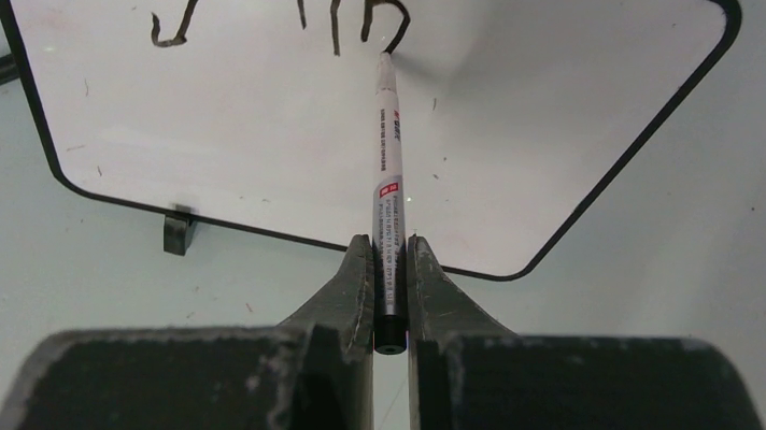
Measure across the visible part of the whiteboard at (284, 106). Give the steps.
Physical size ~ 31.5 cm
Edge pixels: (31, 106), (676, 106)
Size in the image = 676 - 31 = 645 px
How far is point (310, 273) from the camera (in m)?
0.32
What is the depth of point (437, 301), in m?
0.09
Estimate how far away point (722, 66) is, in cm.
38.6
